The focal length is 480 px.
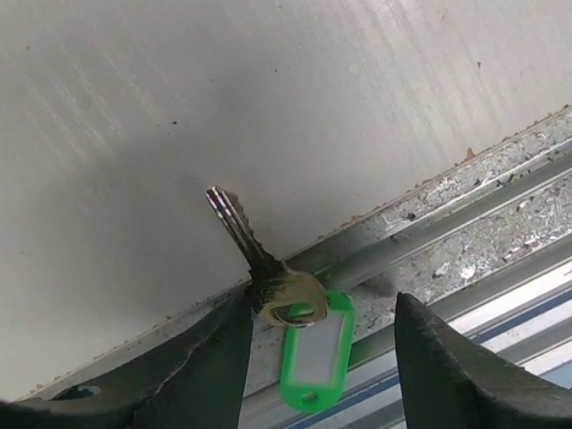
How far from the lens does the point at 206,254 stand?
14.1 centimetres

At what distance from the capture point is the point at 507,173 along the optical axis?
5.44 inches

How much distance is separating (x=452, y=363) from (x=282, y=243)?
67 mm

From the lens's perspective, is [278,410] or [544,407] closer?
[544,407]

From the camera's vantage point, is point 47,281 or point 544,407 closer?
point 544,407

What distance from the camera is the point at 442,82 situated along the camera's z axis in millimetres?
125

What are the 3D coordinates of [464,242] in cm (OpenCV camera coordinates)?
(5.6, 0.9, 14.6)

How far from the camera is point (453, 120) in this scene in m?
0.13

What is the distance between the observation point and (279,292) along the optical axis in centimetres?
14.0

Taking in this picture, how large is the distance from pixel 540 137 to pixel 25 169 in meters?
0.14

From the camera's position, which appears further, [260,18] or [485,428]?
[260,18]

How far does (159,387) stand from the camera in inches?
2.95

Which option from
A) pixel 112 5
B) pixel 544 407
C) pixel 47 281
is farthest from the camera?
pixel 47 281

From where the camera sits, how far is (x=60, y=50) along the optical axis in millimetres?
122

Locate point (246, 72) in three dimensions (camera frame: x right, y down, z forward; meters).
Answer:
(-0.010, -0.035, 0.124)

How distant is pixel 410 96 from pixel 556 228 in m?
0.07

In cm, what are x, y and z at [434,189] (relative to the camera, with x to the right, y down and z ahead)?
(4.4, -0.7, 13.9)

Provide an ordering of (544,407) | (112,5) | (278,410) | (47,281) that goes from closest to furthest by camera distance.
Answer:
(544,407)
(112,5)
(47,281)
(278,410)

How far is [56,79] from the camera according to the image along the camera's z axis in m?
0.12

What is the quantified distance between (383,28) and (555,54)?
0.152 feet

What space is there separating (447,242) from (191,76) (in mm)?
88

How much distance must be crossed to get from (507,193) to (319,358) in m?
0.08

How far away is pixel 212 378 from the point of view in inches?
3.76
